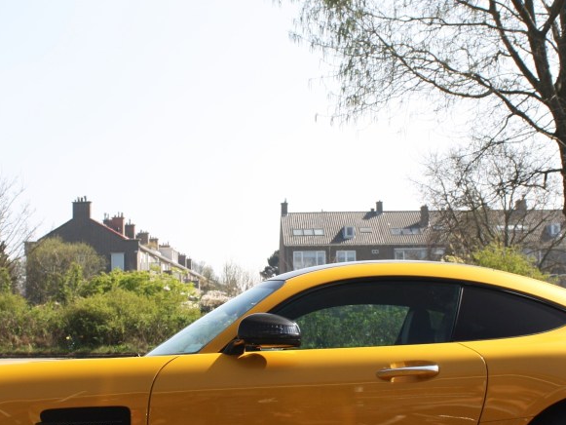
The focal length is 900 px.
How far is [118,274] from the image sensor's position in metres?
27.7

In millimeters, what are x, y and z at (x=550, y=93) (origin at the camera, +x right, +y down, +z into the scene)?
(5561, -2461, 19166)

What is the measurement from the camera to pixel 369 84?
19.6 metres

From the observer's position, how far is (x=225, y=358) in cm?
374

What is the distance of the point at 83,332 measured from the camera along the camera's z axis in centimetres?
2406

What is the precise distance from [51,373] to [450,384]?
1.68 metres

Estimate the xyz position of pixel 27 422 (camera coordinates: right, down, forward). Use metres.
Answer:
(-1.05, 0.86, 3.62)

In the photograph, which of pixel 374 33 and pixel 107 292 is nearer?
pixel 374 33

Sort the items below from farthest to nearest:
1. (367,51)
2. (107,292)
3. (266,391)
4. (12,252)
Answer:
1. (12,252)
2. (107,292)
3. (367,51)
4. (266,391)

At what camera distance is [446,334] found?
13.1ft

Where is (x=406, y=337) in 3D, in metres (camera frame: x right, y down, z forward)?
(0.55, 0.56, 4.01)

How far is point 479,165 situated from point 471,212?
85.8ft

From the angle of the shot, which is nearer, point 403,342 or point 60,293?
point 403,342

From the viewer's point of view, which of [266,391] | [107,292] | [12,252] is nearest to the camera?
[266,391]

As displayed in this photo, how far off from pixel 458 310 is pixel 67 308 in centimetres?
2186

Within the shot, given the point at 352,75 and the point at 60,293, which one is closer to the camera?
the point at 352,75

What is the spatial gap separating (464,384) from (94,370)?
1.55 m

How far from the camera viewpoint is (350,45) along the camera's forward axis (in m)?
19.7

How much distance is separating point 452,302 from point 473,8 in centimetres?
1660

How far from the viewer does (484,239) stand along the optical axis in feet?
154

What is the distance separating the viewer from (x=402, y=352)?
381 centimetres

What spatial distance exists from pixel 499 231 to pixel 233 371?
150 ft

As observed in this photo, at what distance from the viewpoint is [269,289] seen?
4.17 m
